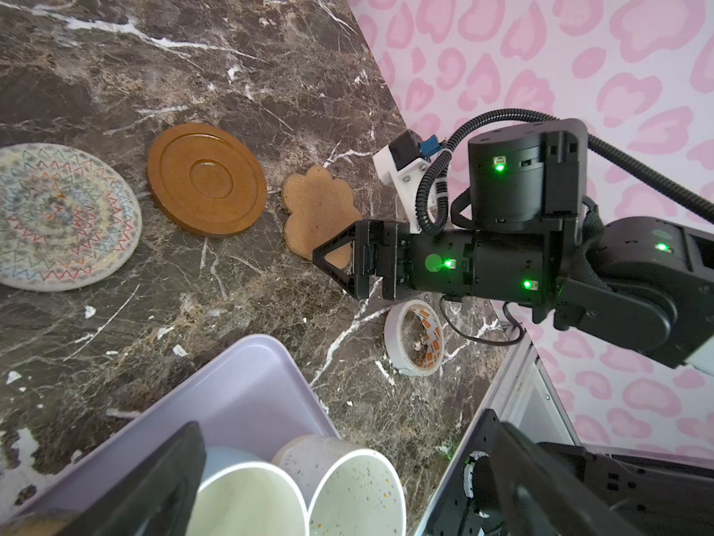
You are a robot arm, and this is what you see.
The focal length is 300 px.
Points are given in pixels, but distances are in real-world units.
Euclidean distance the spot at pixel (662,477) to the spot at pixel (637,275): 22.5 centimetres
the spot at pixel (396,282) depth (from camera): 26.4 centimetres
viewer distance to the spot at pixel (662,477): 27.5 centimetres
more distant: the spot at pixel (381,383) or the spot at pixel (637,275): the spot at pixel (381,383)
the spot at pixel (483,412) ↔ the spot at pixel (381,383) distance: 21.7 centimetres
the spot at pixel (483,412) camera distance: 47.9 centimetres
